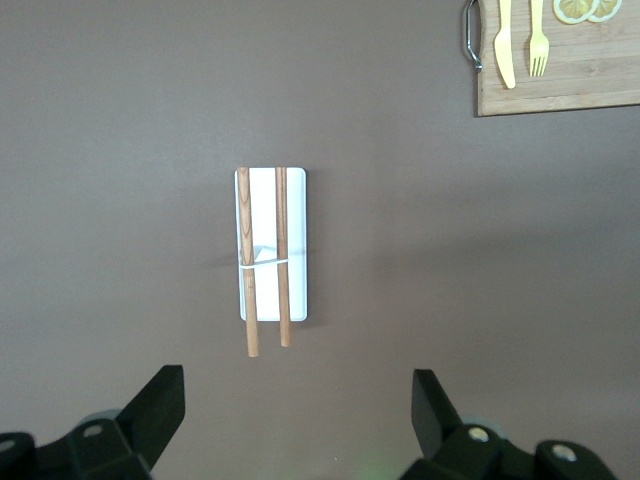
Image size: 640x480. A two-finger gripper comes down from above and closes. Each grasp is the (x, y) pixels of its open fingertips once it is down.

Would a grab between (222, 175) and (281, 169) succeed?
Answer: No

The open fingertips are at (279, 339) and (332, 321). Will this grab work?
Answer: No

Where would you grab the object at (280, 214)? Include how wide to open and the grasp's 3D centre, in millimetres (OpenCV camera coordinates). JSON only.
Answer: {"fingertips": [[239, 271], [265, 274]], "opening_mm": 34, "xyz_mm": [-92, 38, 507]}

